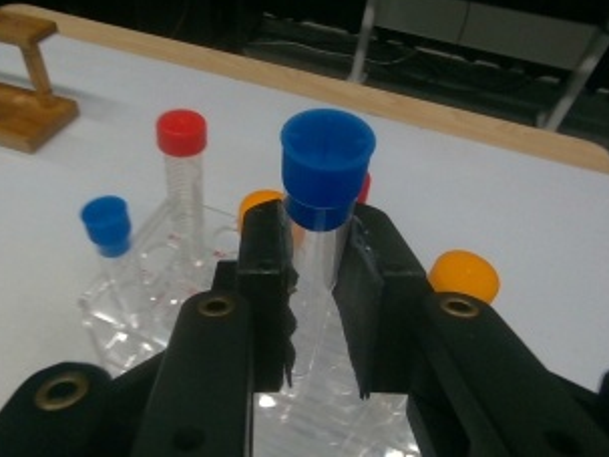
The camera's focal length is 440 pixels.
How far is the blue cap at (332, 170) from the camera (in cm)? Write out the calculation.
Actual size ≈ 1.2 cm
Edge pixels: (282, 170), (366, 170)
Size in pixels = 366 - 282 = 84 px
Depth = focal length × actual size / size in pixels = 440 × 1.2 / 84 = 6.3 cm
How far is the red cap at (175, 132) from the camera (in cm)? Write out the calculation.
Actual size ≈ 1.9 cm
Edge pixels: (157, 132), (206, 132)
Size in pixels = 206 - 157 = 49 px
Depth = focal length × actual size / size in pixels = 440 × 1.9 / 49 = 17.1 cm
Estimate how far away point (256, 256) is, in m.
0.080
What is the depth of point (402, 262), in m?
0.078
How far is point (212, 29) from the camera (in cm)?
161.3
